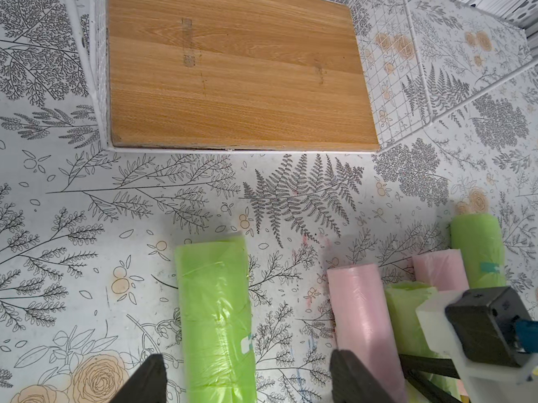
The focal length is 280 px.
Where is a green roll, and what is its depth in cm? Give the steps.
Location: (212, 265)
Edge pixels: (182, 348), (251, 342)
Span in the image = √((251 - 182)² + (348 - 342)²) = 69 px
Actual span ≈ 5.0 cm
Depth = focal length · actual span / span in the image = 280 · 5.0 / 69 = 20.3 cm
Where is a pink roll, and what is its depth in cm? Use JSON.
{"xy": [440, 270], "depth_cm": 29.4}
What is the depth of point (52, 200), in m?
0.217
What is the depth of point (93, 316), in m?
0.211
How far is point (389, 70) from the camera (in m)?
0.387
